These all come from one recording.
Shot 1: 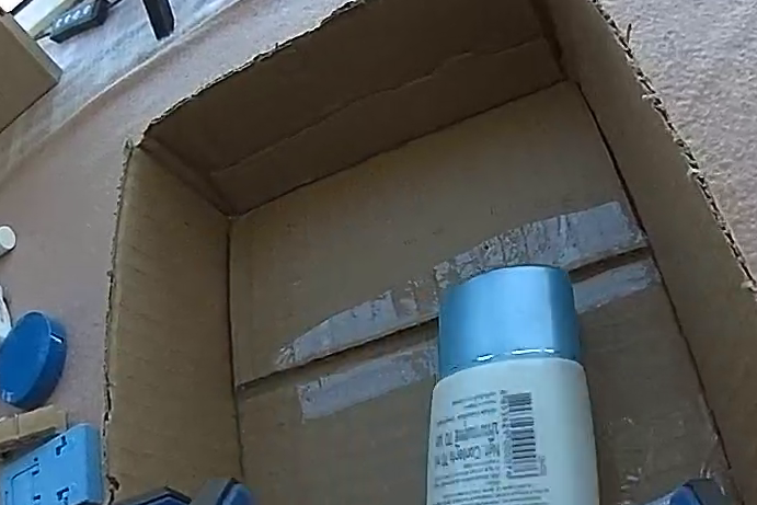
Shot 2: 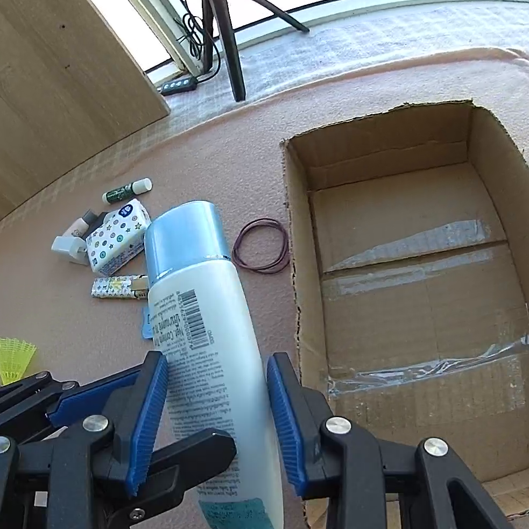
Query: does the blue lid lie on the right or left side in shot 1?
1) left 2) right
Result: 2) right
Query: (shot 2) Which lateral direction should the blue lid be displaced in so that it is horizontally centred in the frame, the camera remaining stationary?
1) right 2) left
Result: 1) right
